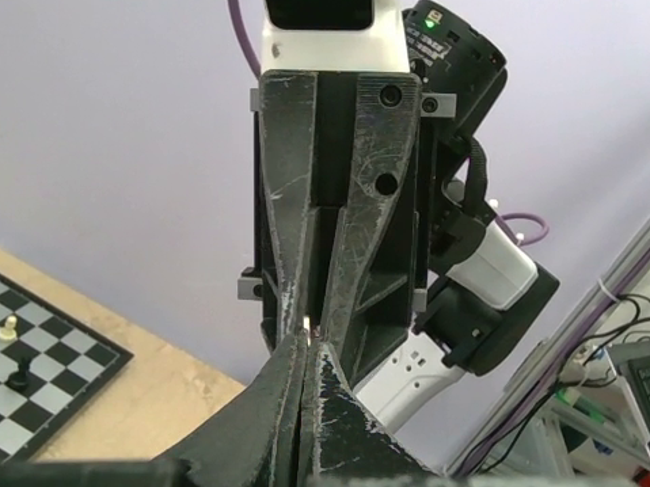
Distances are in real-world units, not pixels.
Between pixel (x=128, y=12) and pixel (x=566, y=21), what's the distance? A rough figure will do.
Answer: 56 cm
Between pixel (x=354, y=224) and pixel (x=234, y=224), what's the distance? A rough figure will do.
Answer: 68 cm
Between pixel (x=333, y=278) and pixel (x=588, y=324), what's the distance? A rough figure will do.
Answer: 70 cm
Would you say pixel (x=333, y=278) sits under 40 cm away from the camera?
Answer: yep
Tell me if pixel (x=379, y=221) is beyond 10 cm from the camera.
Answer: yep
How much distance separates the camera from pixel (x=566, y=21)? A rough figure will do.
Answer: 69 cm
